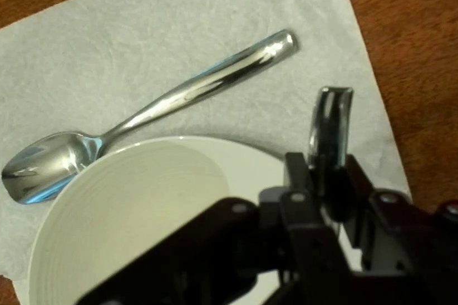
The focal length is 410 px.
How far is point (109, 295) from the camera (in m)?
0.086
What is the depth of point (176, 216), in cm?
26.0
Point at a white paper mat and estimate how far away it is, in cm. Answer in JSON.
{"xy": [136, 41], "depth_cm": 26.3}
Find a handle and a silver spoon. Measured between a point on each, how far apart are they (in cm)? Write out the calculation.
Handle: at (331, 121), depth ≈ 16.1 cm
Silver spoon: at (196, 88), depth ≈ 25.0 cm
Difference across the image ≈ 6.8 cm
Depth difference = 25.0 − 16.1 = 8.9 cm
Straight-line distance = √(difference across the image² + depth difference²) = √(6.8² + 8.9²) = 11.2 cm
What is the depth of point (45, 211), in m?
0.276
